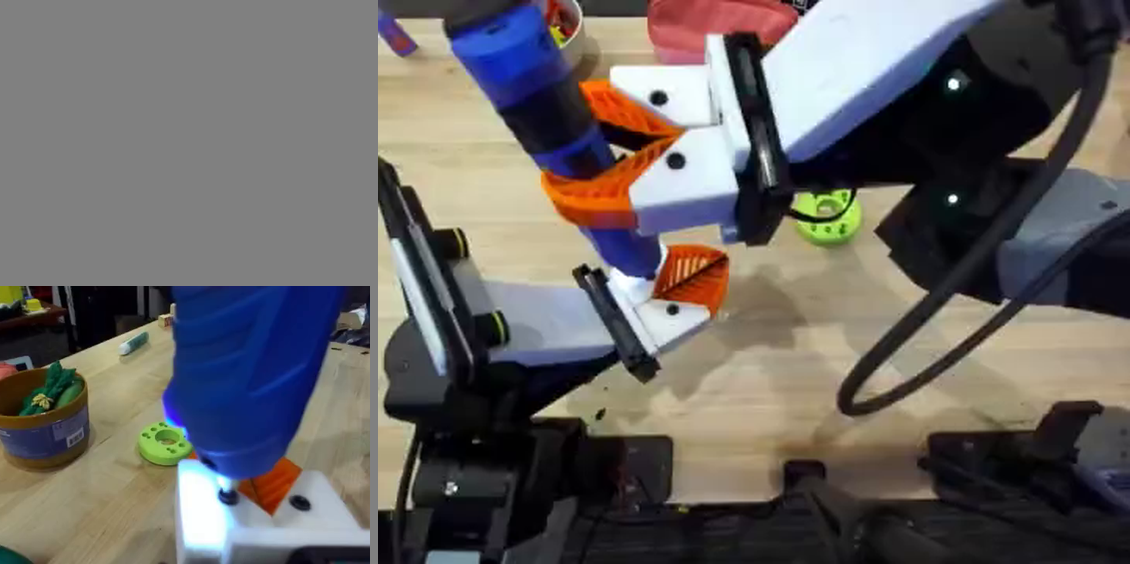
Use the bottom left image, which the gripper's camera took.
Which is the more faraway one, the teal marker located at [133, 342] or the screwdriver located at [252, 371]?
=> the teal marker
Where along the depth axis is point [2, 431], counting from the camera? Report lengths in centimeters.
=> 33.4 centimetres
What's the as-the-crow-flies distance from the round bright green disc located at [166, 443] to the teal marker located at [133, 342]? Report lengths in centimeters.
=> 40.8 centimetres
Judging by depth only, is the bucket located at [36, 421] nearer to the viewer than the round bright green disc located at [166, 443]? Reply YES or NO.
=> YES
Give me the difference in range between point [44, 413] and point [284, 361], the first being farther. Report lengths in centimeters.
=> 23.0 centimetres
What depth does the camera see point [213, 457] at? Report lengths in centimeters.
=> 12.6 centimetres
Determine the distance from the bucket located at [36, 421] to point [145, 492]. Report lengths in centimeters.
=> 16.1 centimetres
I'd like to know which is nearer the camera: point [145, 492] or point [301, 330].
=> point [301, 330]
